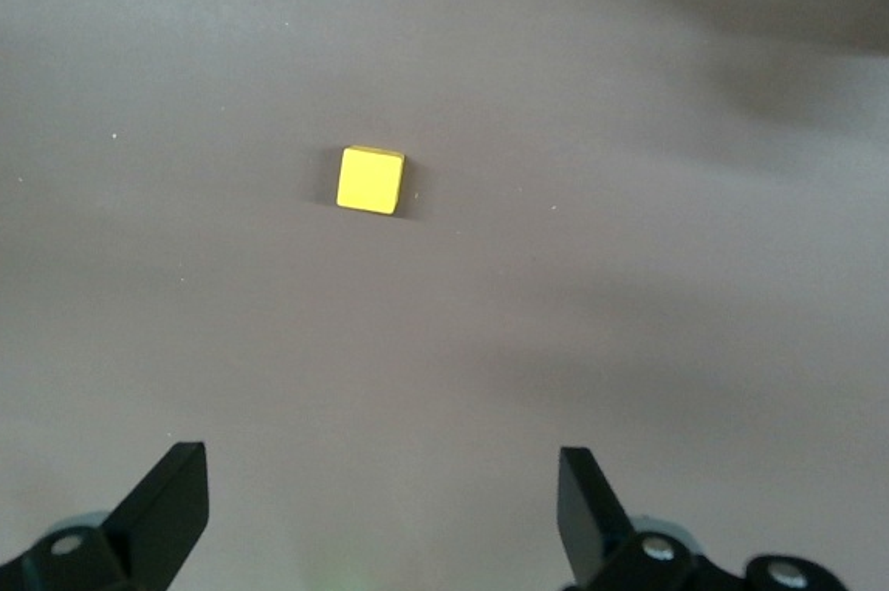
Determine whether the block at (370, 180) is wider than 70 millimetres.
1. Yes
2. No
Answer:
2
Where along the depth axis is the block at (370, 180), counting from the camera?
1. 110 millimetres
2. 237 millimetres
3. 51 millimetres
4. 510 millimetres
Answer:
4
